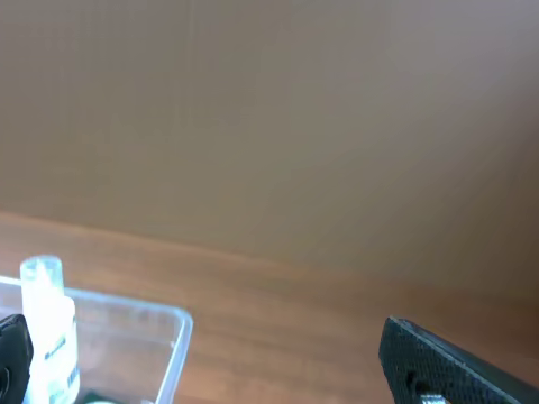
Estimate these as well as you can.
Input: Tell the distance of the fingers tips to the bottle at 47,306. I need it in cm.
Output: about 23.0 cm
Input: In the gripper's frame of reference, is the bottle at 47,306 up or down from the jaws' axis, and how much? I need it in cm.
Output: down 11.9 cm
